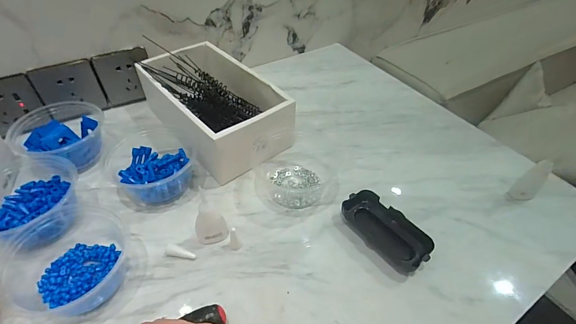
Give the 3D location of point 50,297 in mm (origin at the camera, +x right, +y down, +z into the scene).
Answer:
(-240, 136, 320)

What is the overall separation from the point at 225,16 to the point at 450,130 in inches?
17.35

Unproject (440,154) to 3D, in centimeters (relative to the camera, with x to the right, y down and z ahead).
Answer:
(24.4, -1.2, 50.7)

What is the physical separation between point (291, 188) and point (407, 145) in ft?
0.71

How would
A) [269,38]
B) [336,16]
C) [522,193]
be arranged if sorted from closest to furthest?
[522,193] < [269,38] < [336,16]

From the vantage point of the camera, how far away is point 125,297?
13.23 inches

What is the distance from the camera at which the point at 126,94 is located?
55.1 cm

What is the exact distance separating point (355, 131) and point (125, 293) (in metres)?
0.40

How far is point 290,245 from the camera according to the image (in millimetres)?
384

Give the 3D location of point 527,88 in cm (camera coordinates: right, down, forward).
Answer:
(67.8, -20.9, 89.6)

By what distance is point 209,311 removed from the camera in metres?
0.30

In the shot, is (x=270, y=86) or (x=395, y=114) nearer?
(x=270, y=86)

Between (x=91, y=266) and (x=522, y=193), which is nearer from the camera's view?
(x=91, y=266)

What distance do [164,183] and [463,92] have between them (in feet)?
2.36

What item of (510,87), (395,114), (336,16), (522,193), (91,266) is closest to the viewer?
(91,266)

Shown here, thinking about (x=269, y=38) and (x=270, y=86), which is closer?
(x=270, y=86)

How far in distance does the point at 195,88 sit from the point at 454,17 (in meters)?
0.84

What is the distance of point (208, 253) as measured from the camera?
0.37 meters

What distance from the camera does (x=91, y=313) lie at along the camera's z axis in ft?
1.06

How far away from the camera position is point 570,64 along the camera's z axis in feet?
3.18

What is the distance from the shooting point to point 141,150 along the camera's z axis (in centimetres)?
43.8

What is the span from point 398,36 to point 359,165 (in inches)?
22.54

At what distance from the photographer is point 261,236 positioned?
1.282 feet
